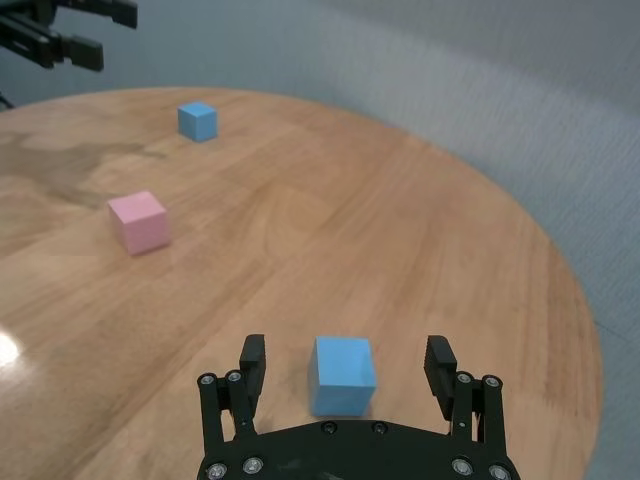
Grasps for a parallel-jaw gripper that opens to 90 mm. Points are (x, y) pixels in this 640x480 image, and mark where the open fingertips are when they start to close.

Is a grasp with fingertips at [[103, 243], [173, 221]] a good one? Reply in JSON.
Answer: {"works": true}

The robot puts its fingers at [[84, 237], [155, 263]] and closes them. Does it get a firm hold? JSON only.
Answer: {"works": false, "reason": "slips"}

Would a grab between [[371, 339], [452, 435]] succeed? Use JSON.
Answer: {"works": false, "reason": "misses"}

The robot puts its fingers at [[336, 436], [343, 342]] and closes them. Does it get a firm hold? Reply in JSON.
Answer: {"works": true}

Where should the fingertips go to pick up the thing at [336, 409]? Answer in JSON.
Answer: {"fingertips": [[290, 384], [382, 385]]}

